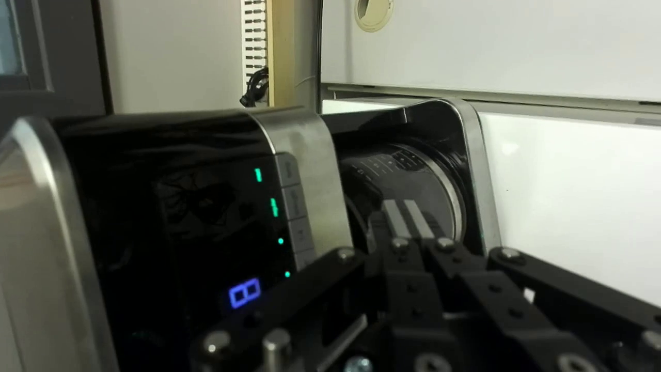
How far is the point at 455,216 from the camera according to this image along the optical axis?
12.41 inches

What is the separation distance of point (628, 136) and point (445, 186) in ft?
0.476

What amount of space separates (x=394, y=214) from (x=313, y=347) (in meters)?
0.068

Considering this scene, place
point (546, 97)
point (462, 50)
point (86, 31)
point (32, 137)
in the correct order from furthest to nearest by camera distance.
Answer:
point (462, 50) > point (546, 97) > point (86, 31) > point (32, 137)

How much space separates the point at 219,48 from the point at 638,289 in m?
0.521

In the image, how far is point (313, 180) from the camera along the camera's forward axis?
188 mm

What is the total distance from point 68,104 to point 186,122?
316 millimetres

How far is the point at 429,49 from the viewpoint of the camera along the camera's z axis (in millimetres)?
546

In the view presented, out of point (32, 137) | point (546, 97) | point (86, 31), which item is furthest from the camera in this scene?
point (546, 97)

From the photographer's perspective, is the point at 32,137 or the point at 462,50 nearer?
the point at 32,137

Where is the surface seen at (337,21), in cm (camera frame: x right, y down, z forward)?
(1.0, -26.3, 60.3)

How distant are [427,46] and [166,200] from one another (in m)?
0.498

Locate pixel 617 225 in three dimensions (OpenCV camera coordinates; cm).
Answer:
(23.7, 3.1, 31.4)

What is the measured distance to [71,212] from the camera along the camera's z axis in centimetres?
12.1

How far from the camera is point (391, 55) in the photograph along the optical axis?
57.6 cm

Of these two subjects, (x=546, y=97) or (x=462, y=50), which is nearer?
(x=546, y=97)

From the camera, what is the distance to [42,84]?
14.90 inches

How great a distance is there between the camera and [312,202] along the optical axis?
18.5 cm

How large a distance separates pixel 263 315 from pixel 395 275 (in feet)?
0.121

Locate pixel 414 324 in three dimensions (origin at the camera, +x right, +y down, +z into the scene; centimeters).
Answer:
(1.9, 3.1, 8.5)

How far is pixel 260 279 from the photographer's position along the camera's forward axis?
0.524 ft

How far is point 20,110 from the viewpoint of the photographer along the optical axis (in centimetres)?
36.2

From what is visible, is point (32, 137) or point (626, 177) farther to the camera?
point (626, 177)
